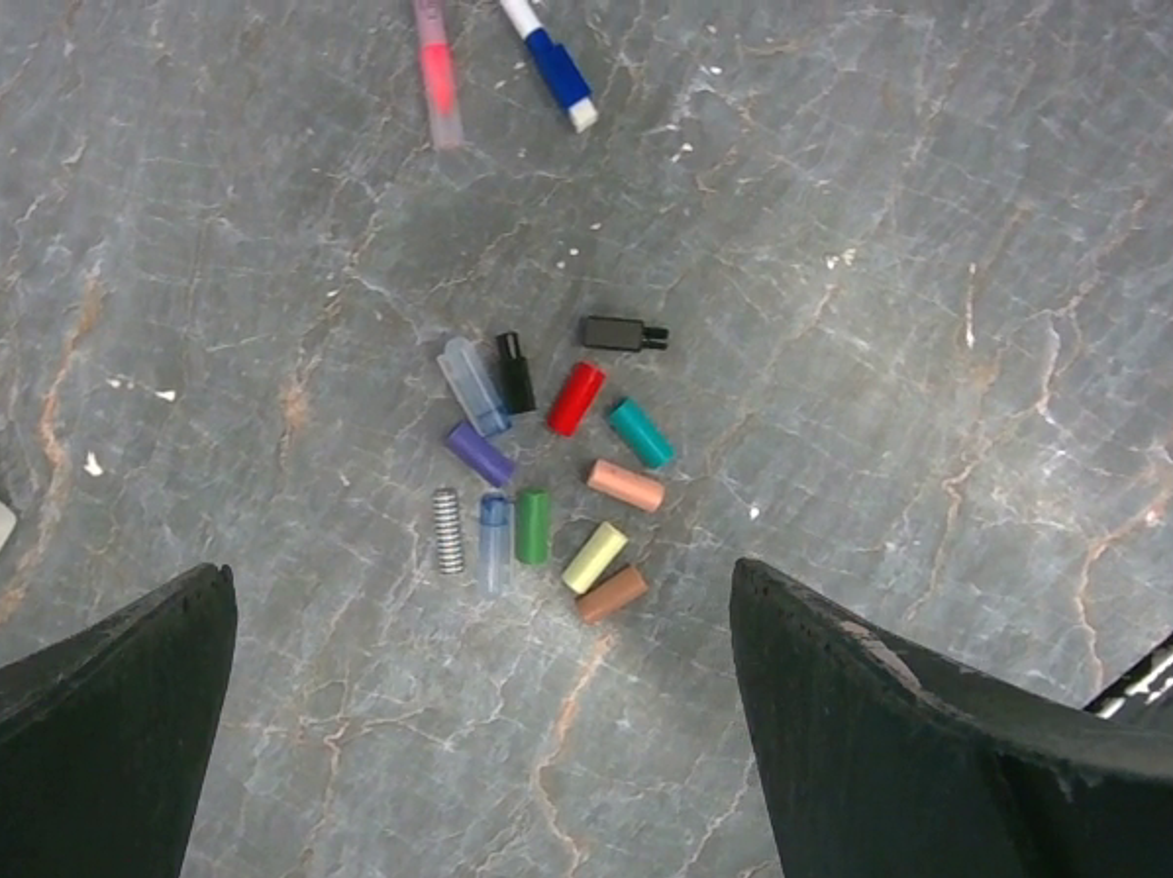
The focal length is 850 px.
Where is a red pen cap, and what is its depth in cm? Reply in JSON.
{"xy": [583, 383], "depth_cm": 34.6}
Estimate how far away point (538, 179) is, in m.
0.346
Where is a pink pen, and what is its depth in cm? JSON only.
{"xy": [450, 108], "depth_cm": 33.9}
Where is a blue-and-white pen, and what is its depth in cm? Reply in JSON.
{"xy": [571, 93], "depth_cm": 32.9}
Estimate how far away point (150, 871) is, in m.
0.110
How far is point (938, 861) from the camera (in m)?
0.080
